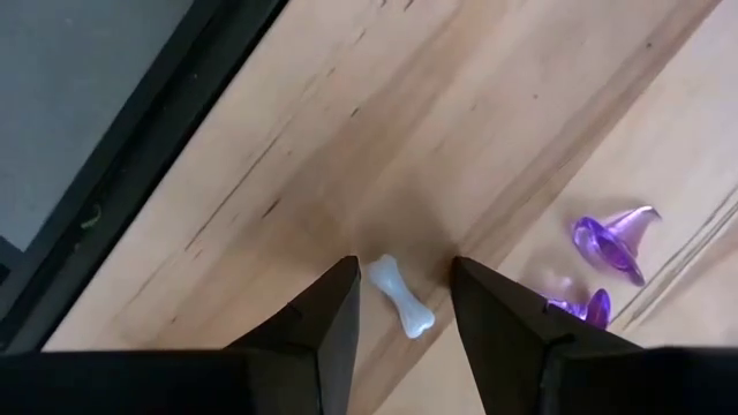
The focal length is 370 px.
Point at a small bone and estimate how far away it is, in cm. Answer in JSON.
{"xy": [401, 296], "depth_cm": 10.9}
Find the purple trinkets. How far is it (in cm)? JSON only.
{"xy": [610, 244], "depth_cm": 10.5}
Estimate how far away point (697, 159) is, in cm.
10.4
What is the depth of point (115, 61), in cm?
10.7
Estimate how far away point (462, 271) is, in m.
0.095
